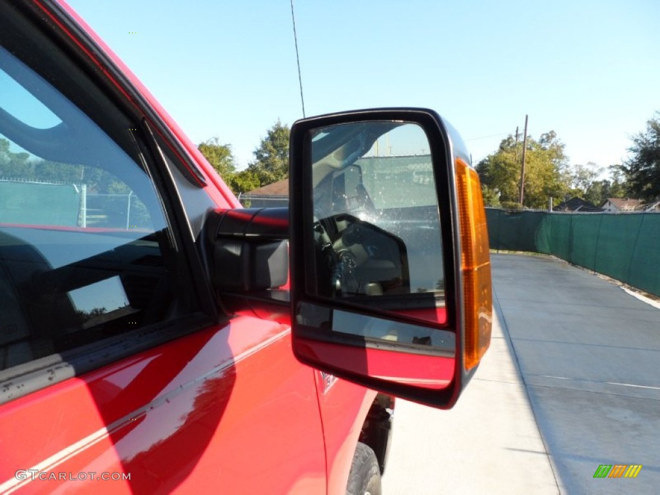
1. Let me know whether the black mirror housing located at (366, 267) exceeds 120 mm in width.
Yes
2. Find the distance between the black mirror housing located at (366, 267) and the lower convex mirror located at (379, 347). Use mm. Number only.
120
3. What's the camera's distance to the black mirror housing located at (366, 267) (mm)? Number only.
1017
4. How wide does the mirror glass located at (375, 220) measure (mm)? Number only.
176
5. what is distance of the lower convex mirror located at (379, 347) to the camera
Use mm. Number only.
944
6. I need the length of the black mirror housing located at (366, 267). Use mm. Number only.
364
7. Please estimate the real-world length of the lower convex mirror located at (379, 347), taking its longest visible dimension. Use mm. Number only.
194
